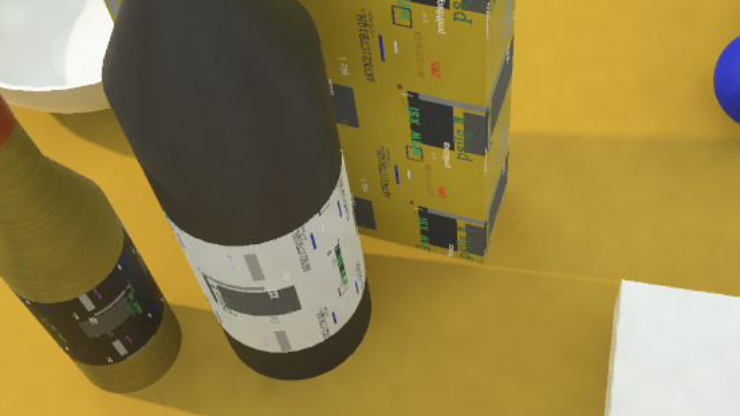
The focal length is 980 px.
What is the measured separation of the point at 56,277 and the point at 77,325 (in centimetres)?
4.8

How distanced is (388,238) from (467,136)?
13.6cm

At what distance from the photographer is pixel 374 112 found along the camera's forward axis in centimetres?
49.9

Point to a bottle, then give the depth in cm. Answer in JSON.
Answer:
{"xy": [236, 134], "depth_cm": 37.3}

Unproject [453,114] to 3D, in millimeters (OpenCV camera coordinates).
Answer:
(41, -46, 478)

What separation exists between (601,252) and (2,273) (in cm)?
33.7

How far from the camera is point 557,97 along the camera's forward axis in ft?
2.167

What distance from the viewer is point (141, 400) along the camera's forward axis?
0.573 m

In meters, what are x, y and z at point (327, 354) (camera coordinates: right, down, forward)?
(-0.023, 0.082, 0.553)

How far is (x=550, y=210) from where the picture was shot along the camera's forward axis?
61.4 cm

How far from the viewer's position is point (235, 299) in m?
0.488

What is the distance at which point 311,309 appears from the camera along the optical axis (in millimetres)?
504

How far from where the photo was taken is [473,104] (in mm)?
465

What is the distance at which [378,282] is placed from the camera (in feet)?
1.962
